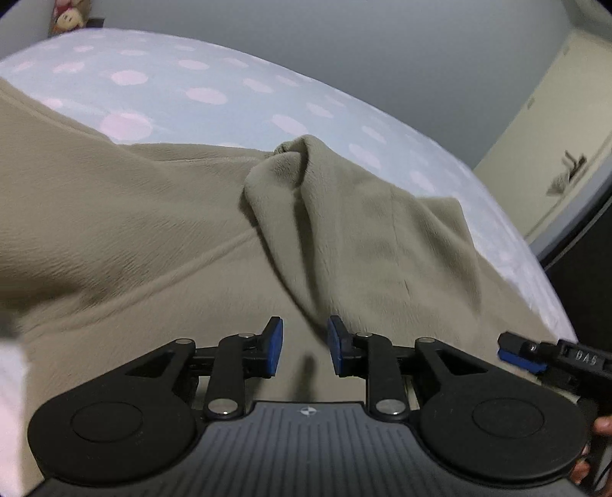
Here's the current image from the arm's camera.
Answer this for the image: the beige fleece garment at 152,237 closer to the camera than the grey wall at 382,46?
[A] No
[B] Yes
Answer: [B] Yes
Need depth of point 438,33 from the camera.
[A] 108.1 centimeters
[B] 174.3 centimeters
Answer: [A] 108.1 centimeters
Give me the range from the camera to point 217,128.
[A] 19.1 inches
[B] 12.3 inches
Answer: [B] 12.3 inches
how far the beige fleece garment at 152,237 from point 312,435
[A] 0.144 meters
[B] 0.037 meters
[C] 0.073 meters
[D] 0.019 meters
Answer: [A] 0.144 meters
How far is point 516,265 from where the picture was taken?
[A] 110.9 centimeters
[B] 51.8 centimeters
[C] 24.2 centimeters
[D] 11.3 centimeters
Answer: [B] 51.8 centimeters
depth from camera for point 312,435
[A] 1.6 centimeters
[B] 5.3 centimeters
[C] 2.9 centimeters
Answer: [B] 5.3 centimeters
